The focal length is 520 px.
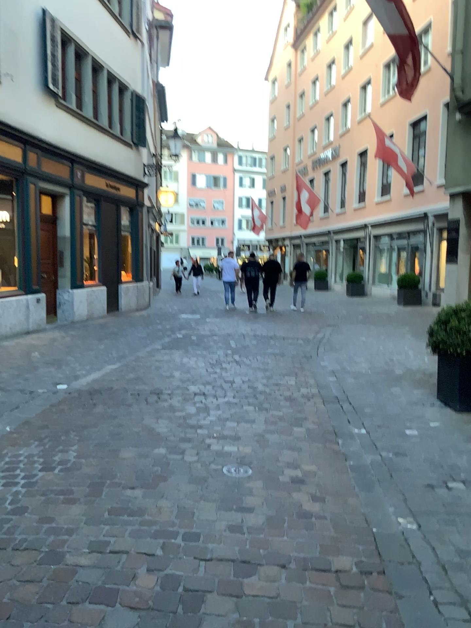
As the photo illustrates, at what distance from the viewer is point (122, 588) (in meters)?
2.04

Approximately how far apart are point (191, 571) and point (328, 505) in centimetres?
98

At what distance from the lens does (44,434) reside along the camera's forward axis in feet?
13.2

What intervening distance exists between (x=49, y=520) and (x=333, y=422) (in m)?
2.55

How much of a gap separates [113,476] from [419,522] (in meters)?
1.76

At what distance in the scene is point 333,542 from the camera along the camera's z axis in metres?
2.48

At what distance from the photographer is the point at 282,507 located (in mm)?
2814

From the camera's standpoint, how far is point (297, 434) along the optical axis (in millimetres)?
4086

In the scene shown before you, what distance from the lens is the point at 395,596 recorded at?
211cm

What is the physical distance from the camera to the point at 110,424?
166 inches

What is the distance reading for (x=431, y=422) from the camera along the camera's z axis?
4.48 metres

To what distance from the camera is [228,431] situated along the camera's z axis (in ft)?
13.3

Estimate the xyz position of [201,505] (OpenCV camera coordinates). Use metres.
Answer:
(-0.18, 1.06, 2.80)

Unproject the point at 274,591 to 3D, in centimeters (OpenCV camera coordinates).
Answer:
(16, 112, 206)

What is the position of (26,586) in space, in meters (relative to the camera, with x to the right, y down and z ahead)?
(-0.82, 1.11, 2.07)
